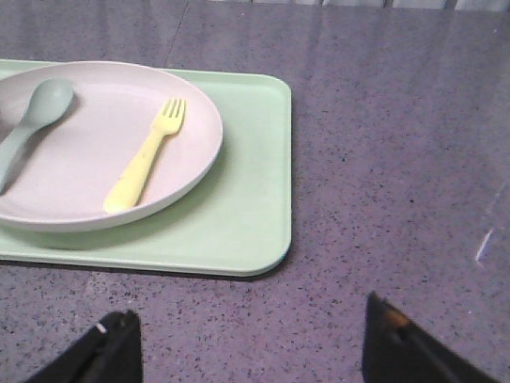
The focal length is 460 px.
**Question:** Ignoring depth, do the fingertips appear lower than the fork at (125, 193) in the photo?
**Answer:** Yes.

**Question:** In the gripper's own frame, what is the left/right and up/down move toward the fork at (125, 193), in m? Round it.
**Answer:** It's 0.09 meters to the left and 0.04 meters down in the gripper's frame.

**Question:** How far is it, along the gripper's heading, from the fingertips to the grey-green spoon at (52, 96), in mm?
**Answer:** 357 millimeters forward.

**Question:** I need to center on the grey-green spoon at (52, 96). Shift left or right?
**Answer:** Should be left.

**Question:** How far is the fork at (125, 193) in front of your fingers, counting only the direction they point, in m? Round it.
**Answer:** Close to 0.24 meters.

